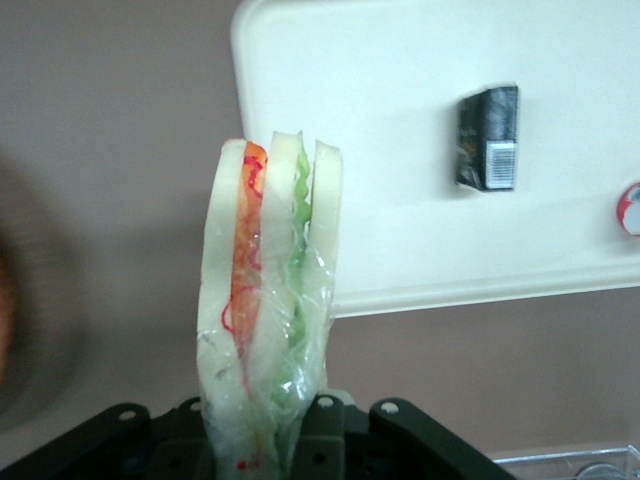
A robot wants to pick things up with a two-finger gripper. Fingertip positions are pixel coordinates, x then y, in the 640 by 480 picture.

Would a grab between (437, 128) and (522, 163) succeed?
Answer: Yes

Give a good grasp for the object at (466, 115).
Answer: [[443, 140], [519, 141]]

